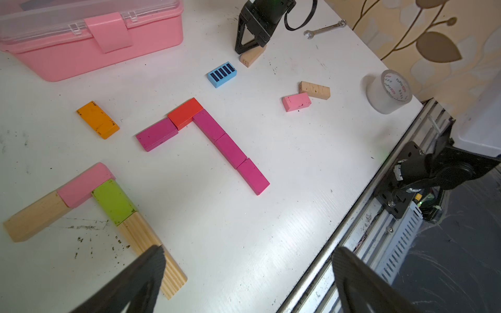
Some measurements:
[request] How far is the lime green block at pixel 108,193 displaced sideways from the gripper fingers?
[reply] left by 203 millimetres
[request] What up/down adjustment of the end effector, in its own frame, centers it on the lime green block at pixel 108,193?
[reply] down by 71 millimetres
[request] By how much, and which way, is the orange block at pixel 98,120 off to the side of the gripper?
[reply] left by 241 millimetres
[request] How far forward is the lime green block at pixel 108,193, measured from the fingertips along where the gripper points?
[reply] approx. 138 millimetres
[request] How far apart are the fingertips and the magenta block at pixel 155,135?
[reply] approx. 266 millimetres
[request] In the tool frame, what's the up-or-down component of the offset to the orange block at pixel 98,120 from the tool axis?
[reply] up by 10 millimetres
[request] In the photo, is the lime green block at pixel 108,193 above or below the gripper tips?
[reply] above
